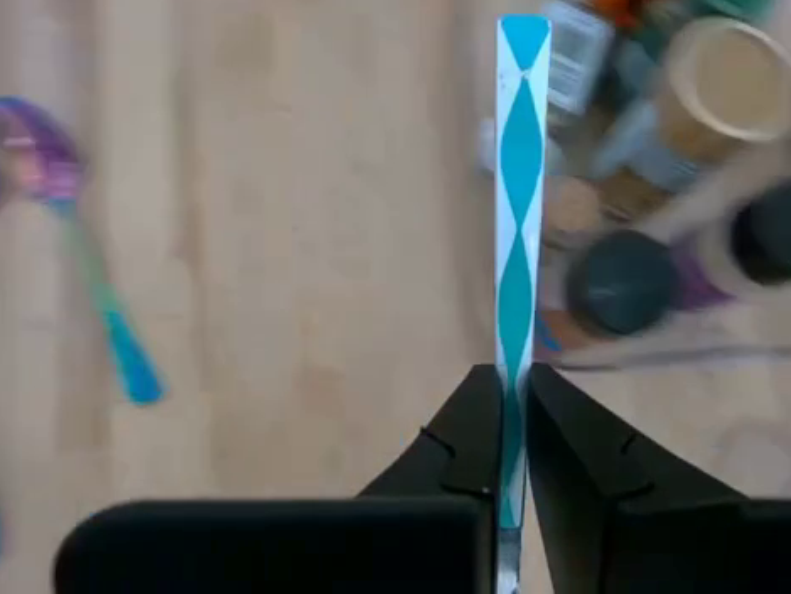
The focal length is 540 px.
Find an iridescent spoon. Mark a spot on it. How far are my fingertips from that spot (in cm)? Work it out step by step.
Where the fingertips would meet: pixel (508, 385), depth ≈ 10.9 cm
Iridescent spoon: pixel (27, 135), depth ≈ 29.3 cm
Ahead = object depth - fingertip depth = 29.3 - 10.9 = 18.4 cm
Right of the fingertips ≈ -24.5 cm
Down from the fingertips ≈ -10.5 cm
Distance = √(ahead² + right² + down²) = √(18.4² + (-24.5)² + (-10.5)²) = 32.4 cm
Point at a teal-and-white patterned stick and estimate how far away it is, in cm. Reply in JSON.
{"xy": [523, 31], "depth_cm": 7.8}
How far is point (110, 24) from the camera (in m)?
0.32
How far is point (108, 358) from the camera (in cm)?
28.7
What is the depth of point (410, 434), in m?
0.30
